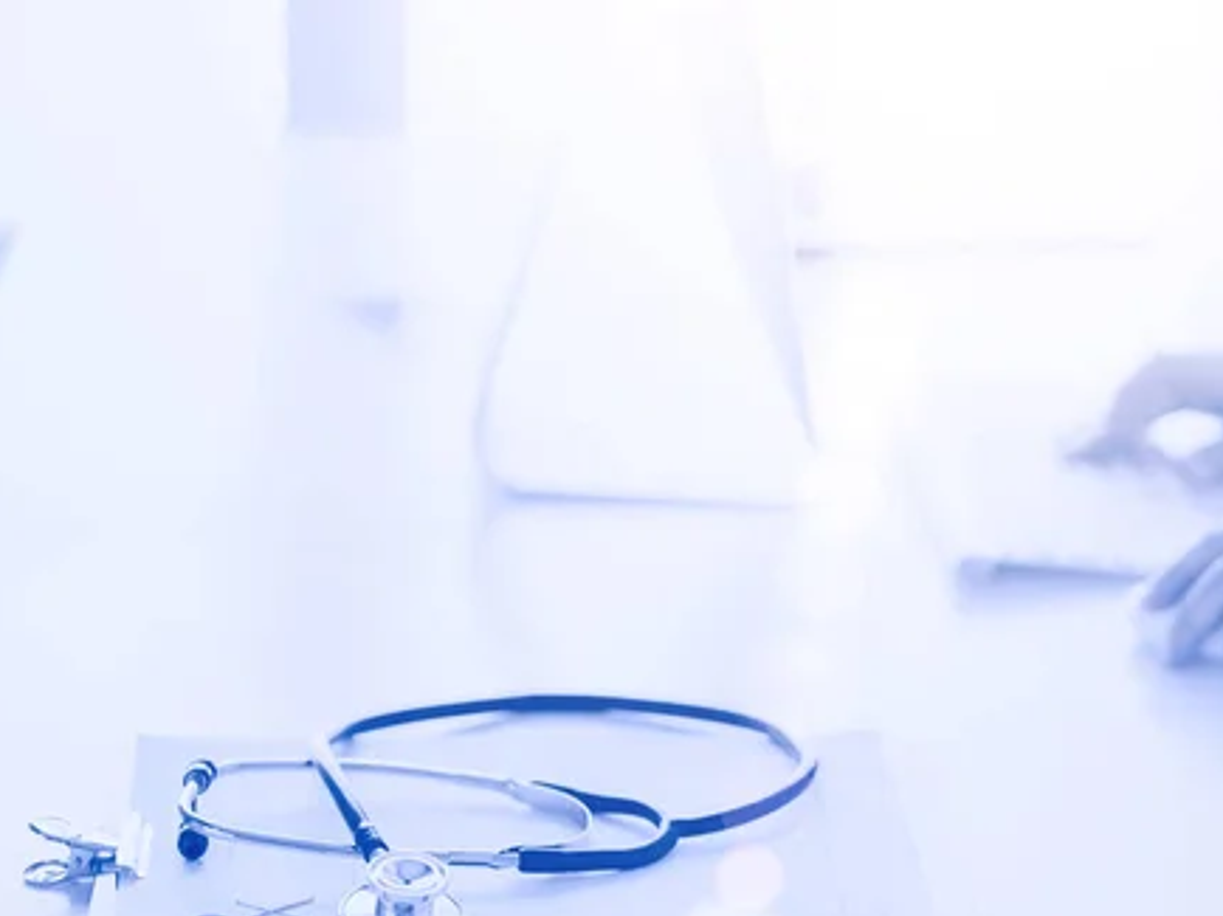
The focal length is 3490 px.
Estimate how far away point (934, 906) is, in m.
1.29
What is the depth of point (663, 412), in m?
1.69
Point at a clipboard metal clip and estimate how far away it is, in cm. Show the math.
Pixel: (88, 852)
Opposite edges: (23, 872), (147, 846)
Apparent size = √((147 - 23)² + (872 - 846)²) = 127 px
Actual size ≈ 4.5 cm
Depth = focal length × actual size / apparent size = 3490 × 4.5 / 127 = 123.7 cm
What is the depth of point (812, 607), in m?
1.57
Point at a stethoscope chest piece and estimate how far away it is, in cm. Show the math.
Pixel: (404, 906)
Opposite edges: (339, 903), (460, 908)
Apparent size = √((460 - 339)² + (908 - 903)²) = 121 px
Actual size ≈ 4.3 cm
Depth = focal length × actual size / apparent size = 3490 × 4.3 / 121 = 124.0 cm
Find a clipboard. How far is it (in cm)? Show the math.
Pixel: (511, 914)
Opposite edges: (97, 897), (925, 889)
Apparent size = √((925 - 97)² + (897 - 889)²) = 828 px
Actual size ≈ 29.8 cm
Depth = focal length × actual size / apparent size = 3490 × 29.8 / 828 = 125.6 cm
